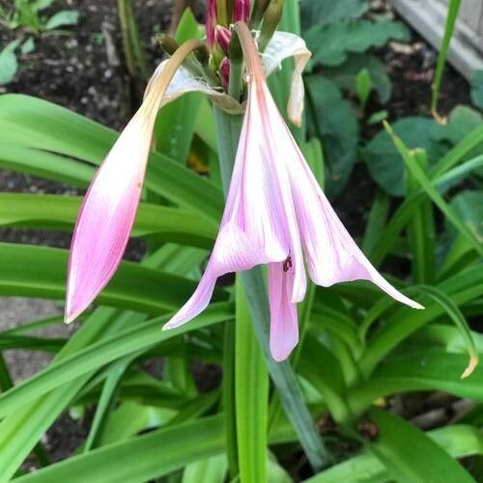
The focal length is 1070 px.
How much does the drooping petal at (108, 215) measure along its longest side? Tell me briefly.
About 0.095 meters.
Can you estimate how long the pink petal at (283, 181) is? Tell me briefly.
Roughly 0.093 meters.
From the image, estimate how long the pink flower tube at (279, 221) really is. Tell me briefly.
0.143 meters.
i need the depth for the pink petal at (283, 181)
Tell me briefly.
It's about 0.455 meters away.
